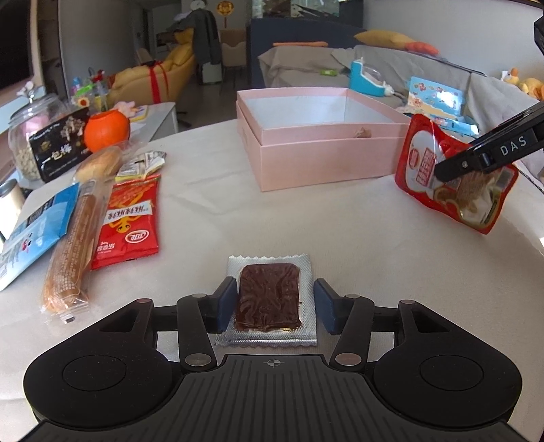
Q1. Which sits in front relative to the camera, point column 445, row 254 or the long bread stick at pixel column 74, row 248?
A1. long bread stick at pixel column 74, row 248

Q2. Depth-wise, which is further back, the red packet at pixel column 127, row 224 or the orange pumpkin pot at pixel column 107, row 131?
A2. orange pumpkin pot

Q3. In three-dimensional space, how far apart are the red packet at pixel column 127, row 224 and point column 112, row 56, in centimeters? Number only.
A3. 474

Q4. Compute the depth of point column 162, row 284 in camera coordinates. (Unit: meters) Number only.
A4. 0.17

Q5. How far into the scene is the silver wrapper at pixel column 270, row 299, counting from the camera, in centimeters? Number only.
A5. 15

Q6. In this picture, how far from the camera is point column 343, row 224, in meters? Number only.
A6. 0.21

